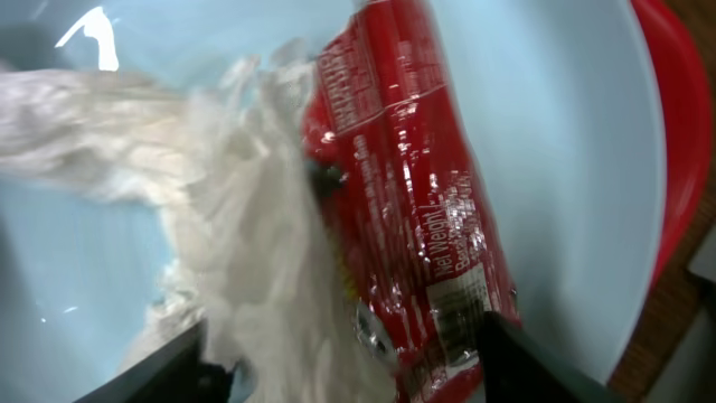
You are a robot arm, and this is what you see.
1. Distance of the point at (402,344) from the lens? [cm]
around 8.3 cm
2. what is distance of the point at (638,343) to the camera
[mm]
around 142 mm
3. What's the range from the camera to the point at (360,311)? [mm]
around 83 mm
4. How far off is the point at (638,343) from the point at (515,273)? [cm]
around 7.3 cm
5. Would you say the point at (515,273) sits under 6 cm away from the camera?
no
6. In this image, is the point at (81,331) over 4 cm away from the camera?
yes
